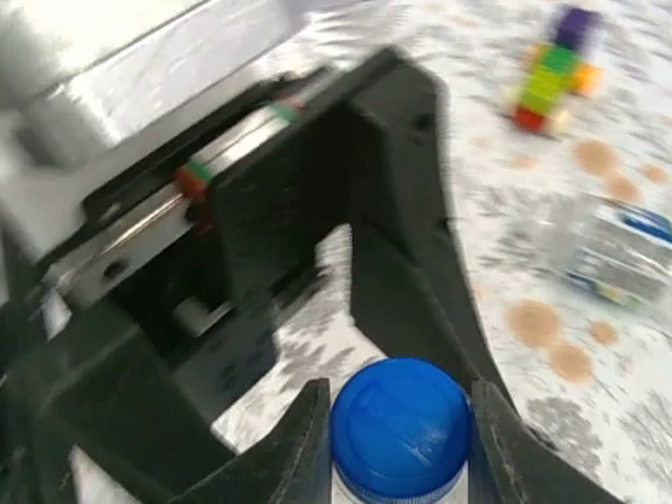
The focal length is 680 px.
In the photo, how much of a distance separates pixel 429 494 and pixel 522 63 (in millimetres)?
590

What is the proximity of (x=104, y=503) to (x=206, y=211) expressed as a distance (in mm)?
356

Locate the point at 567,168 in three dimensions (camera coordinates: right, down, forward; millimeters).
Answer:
(202, -73, 582)

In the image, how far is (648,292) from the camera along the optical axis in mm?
466

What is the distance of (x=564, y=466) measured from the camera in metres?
0.090

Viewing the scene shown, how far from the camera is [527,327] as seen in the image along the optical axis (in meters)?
0.501

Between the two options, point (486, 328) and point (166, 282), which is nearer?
point (166, 282)

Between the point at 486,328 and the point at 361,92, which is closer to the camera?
the point at 361,92

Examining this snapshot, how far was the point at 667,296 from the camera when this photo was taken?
0.512m

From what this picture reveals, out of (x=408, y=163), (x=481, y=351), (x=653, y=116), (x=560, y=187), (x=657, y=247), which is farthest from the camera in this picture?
(x=653, y=116)

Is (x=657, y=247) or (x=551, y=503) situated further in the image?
(x=657, y=247)

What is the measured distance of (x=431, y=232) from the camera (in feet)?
0.577

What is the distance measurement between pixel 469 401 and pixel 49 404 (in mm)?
78

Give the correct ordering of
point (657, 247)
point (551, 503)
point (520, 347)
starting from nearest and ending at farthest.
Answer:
point (551, 503)
point (657, 247)
point (520, 347)

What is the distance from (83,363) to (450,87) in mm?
557

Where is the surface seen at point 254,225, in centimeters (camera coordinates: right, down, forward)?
(-1.8, -0.6, 16.0)

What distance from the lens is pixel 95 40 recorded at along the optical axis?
0.085 m

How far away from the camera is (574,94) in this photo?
629 millimetres

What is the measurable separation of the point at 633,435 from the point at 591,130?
28.6 centimetres

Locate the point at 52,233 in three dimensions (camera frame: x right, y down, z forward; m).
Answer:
(-0.053, -0.003, 0.135)

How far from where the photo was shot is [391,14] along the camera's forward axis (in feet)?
2.232

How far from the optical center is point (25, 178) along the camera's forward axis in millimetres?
124

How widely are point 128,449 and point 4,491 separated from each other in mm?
366
